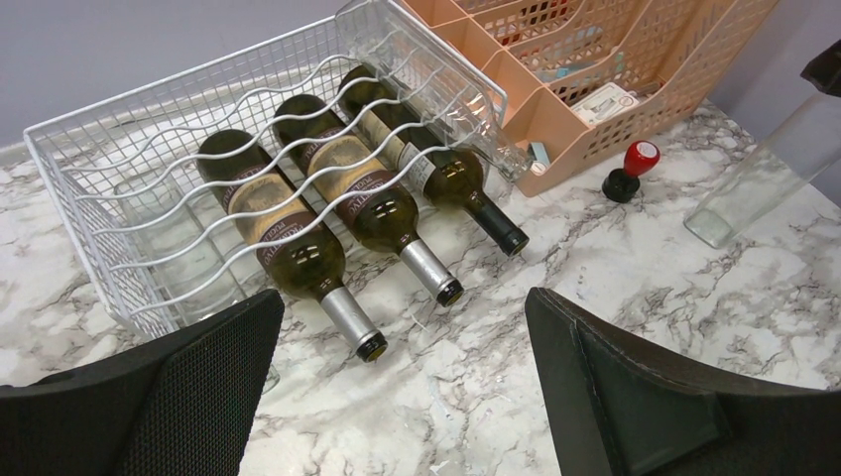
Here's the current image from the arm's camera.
If I stand where the camera is, which way do I move my hand to go from the dark Primitivo bottle seen at (445,176) to the red cap seen at (644,153), left or right?
[1] right
[2] left
1
Counting items across the picture from one side, which side, left or right, should you count from for the dark Primitivo bottle seen at (445,176) to be counted before the red cap seen at (644,153)?
[1] right
[2] left
2
